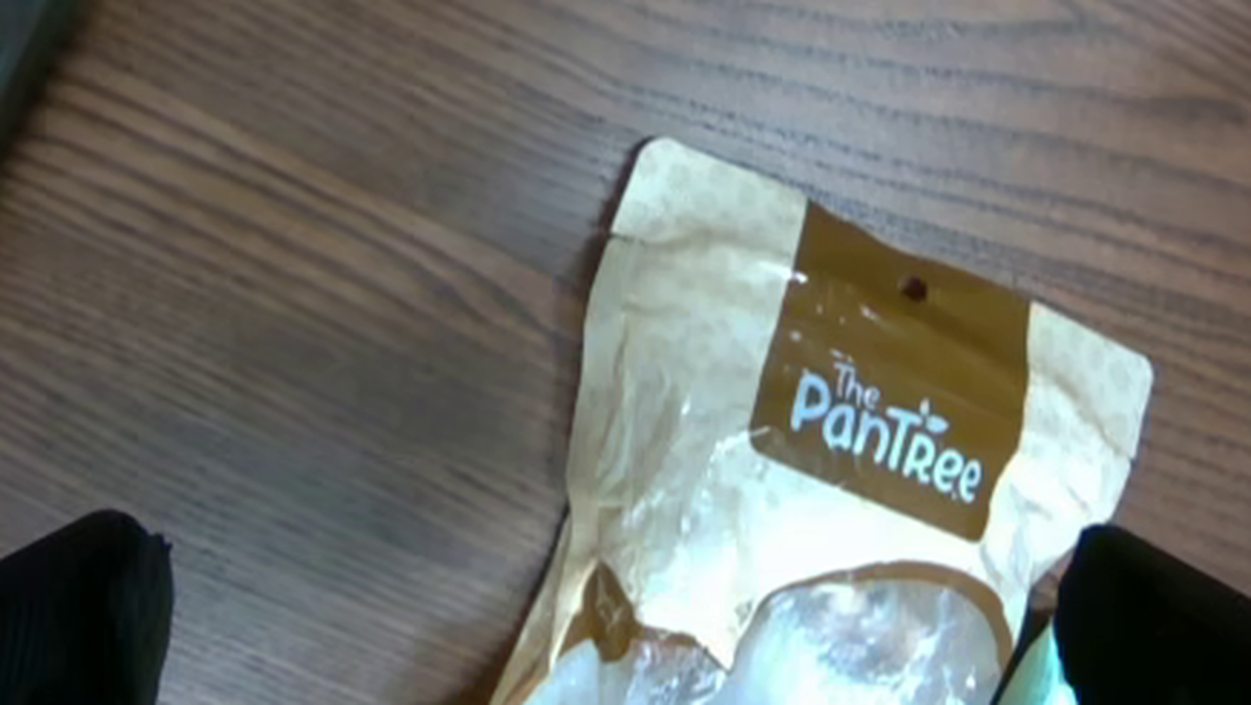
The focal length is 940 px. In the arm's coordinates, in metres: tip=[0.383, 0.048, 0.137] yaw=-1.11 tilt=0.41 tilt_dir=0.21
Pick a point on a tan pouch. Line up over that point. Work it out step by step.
Tan pouch: pixel (858, 424)
Spot straight below the gripper: (535, 338)
Offset right in the picture ~ 0.073 m
Offset up in the picture ~ -0.015 m
Picture right, in the arm's axes = (cos(yaw), sin(yaw)) = (cos(-1.11), sin(-1.11)) = (0.445, -0.896)
Picture up, in the arm's axes = (-sin(yaw), cos(yaw)) = (0.896, 0.445)
Move = offset right * picture right + offset up * picture up = 0.073 * (0.445, -0.896) + (-0.015) * (0.896, 0.445) = (0.019, -0.072) m
Target = tip + move = (0.383, 0.048) + (0.019, -0.072) = (0.402, -0.024) m
Distance to move = sqrt(0.019**2 + (-0.072)**2) = 0.074 m
Lined up before the move (within 0.02 m)? 0.074 >= 0.02, so no
